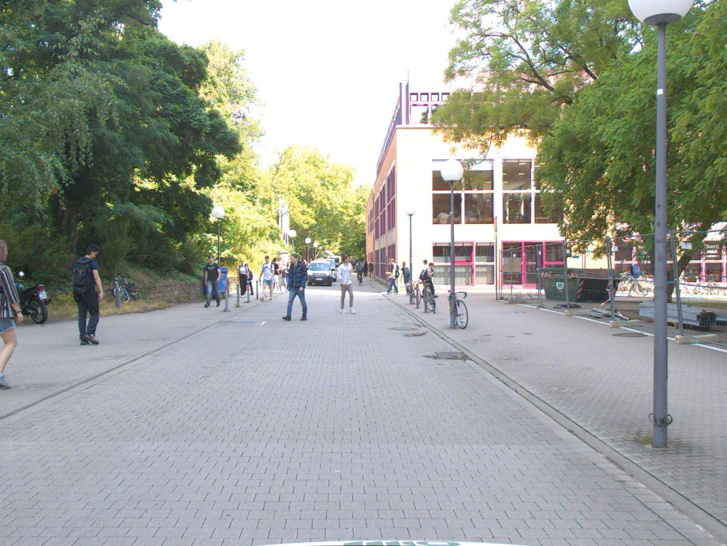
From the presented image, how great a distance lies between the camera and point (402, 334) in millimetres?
16875

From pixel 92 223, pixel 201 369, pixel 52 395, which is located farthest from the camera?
pixel 92 223

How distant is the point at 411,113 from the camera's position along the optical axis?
1920 inches

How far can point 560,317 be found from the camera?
764 inches

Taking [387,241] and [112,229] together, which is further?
[387,241]

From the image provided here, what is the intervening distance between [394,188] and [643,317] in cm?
3071

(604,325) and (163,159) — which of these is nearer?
(604,325)

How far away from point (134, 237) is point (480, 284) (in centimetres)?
2137

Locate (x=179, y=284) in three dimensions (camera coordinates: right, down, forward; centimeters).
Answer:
(-743, 44, 2962)

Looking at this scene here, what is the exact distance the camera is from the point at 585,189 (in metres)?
19.2

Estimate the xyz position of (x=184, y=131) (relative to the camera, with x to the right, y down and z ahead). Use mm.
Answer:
(-6477, -4879, 26562)

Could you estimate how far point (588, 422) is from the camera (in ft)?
23.3

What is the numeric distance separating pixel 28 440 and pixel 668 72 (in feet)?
20.6

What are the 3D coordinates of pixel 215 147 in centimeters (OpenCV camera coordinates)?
(-582, -471, 2879)

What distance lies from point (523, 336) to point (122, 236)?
54.6 ft

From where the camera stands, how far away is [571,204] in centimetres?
2209

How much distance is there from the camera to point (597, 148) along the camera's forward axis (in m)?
19.1

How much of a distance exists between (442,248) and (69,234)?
106ft

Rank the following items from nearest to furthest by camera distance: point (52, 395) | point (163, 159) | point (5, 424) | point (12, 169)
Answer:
point (5, 424)
point (52, 395)
point (12, 169)
point (163, 159)

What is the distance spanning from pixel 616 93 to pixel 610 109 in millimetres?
403

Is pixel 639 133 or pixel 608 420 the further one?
pixel 639 133

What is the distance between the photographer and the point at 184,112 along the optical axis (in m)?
26.3

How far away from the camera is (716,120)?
1333cm
